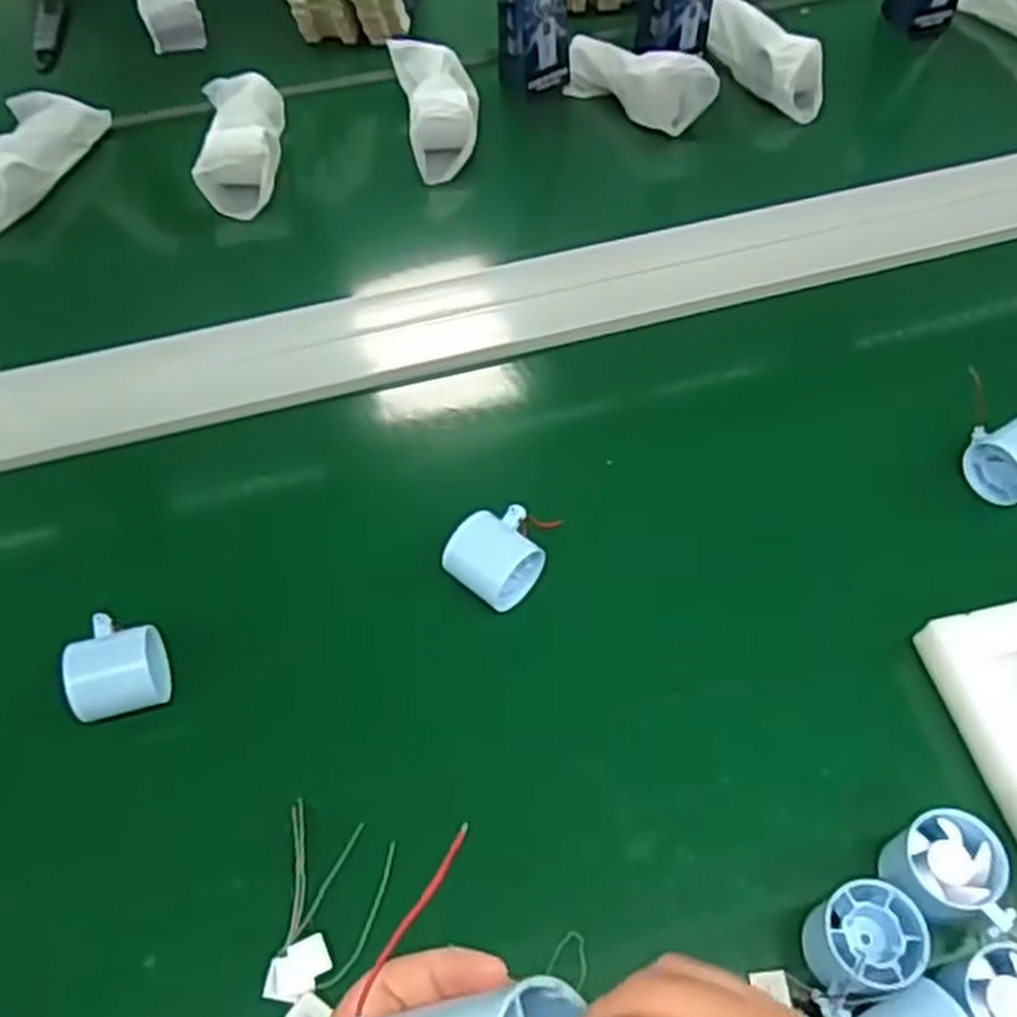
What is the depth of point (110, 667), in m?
0.593
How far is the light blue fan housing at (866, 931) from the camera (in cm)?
51.4
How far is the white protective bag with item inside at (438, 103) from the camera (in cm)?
99.6
